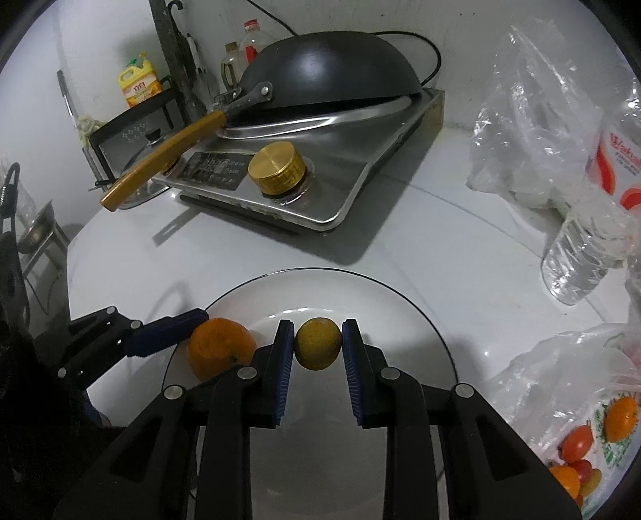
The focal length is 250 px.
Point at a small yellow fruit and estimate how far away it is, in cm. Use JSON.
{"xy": [319, 340], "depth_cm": 11.1}
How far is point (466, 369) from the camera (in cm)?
13.2
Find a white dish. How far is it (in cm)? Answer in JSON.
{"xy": [319, 466], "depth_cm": 10.5}
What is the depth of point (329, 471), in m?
0.102
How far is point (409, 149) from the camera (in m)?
0.334
